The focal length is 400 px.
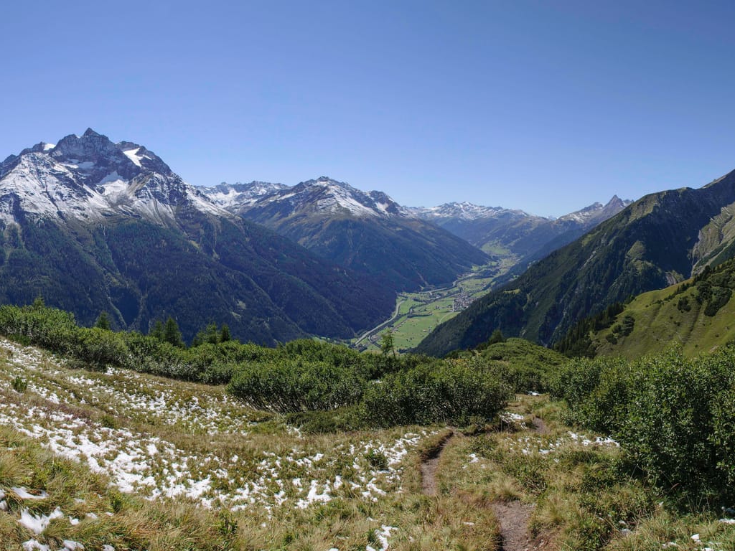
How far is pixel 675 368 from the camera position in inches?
903

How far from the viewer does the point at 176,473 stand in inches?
828

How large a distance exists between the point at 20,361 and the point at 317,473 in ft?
133

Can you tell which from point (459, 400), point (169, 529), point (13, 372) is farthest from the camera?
point (459, 400)

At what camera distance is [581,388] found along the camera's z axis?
5339cm

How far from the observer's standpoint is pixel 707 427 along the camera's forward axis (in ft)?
66.9

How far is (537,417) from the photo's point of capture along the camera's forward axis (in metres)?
48.2

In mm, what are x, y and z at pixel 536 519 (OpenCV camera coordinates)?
(7574, 11111, 18580)

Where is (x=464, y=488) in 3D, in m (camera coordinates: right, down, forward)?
(5.56, 12.49, 23.60)

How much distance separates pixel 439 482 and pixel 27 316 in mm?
78914

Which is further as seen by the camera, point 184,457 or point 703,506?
point 184,457

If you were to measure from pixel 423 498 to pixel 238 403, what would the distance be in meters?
39.7

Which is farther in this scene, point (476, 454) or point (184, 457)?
point (476, 454)

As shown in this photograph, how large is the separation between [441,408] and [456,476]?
20564 mm

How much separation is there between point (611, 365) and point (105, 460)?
57.0 meters

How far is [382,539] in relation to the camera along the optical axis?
17170 millimetres

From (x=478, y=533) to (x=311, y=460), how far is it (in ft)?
42.2

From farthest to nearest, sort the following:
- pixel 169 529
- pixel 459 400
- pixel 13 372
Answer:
pixel 459 400 > pixel 13 372 > pixel 169 529

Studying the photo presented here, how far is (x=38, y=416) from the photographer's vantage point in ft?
73.0

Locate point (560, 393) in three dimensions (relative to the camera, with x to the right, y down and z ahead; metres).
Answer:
(30.92, 19.30, 66.76)

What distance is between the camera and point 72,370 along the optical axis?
46.7 m

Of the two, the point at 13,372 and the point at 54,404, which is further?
the point at 13,372

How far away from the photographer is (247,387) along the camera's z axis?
60116 millimetres
